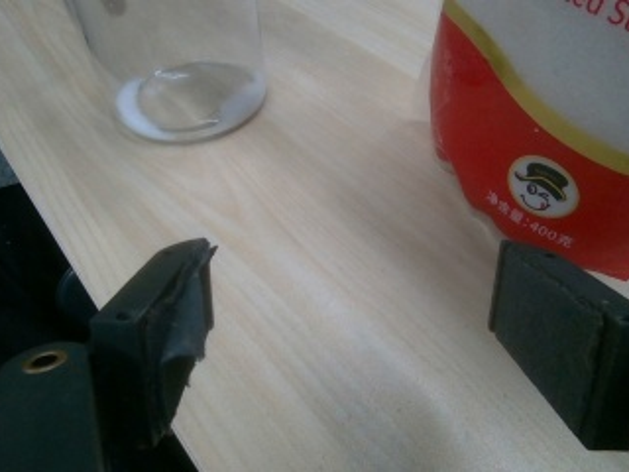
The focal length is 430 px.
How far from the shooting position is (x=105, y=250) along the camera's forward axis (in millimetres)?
169

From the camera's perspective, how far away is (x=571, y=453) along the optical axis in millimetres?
123

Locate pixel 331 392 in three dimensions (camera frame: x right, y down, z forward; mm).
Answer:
(5, 49, 135)

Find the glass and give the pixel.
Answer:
(181,67)

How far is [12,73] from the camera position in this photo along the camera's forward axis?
0.802 feet

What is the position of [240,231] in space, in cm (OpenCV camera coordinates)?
(-3.0, -0.2, 17.3)

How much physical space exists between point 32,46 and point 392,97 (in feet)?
0.732

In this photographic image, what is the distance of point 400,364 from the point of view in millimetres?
139

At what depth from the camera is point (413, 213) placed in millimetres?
177

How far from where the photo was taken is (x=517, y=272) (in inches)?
3.49

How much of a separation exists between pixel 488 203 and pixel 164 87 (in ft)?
0.460

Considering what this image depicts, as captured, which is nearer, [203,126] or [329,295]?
[329,295]

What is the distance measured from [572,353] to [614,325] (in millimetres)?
10

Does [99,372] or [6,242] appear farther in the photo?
[6,242]

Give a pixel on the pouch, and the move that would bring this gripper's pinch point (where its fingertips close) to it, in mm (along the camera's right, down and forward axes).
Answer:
(584, 148), offset (65, -30, 3)

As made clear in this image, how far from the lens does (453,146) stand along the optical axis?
0.162 m

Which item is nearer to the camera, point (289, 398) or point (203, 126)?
point (289, 398)

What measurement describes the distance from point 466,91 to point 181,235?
0.119 m

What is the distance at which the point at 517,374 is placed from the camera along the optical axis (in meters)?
0.137
